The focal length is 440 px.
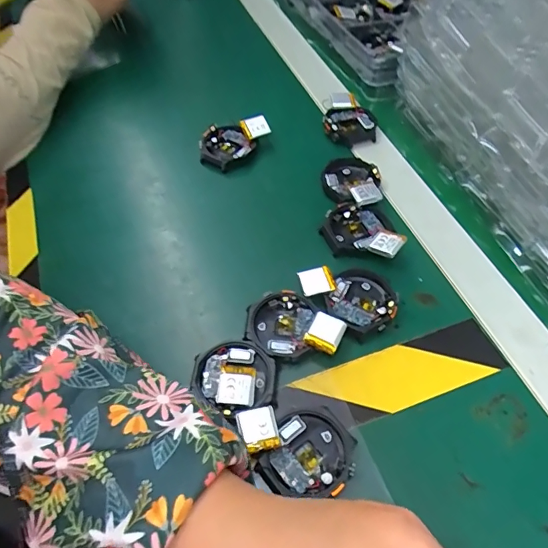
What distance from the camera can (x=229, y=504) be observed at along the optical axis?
16.9 cm

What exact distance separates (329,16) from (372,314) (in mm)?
418

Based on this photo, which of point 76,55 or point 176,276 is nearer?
point 176,276

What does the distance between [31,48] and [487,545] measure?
578 millimetres

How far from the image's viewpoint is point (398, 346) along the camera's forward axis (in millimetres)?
296

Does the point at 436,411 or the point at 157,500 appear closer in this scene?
the point at 157,500

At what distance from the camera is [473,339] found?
0.300 m

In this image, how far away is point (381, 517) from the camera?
0.552 ft

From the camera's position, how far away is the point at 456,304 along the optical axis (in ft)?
1.037

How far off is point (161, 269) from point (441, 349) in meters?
0.210

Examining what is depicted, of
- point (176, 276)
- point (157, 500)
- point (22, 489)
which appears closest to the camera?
point (157, 500)

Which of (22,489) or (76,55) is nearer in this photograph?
(22,489)

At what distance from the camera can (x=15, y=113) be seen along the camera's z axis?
0.394 m

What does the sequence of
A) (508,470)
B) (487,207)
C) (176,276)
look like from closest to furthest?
(508,470) < (176,276) < (487,207)

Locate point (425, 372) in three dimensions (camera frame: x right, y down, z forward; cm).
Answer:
(9.9, 6.4, 28.5)

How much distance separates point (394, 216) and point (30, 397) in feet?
0.904

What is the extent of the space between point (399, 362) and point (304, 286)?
0.265 feet

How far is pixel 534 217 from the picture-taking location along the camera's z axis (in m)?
0.318

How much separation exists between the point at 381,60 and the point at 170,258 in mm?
320

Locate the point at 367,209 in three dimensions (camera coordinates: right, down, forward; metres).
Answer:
(0.076, -0.053, 0.359)

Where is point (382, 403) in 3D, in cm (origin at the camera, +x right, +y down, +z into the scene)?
(6.8, 8.1, 27.4)

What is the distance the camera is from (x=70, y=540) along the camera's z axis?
17.3 centimetres

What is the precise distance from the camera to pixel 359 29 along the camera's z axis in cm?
52.1
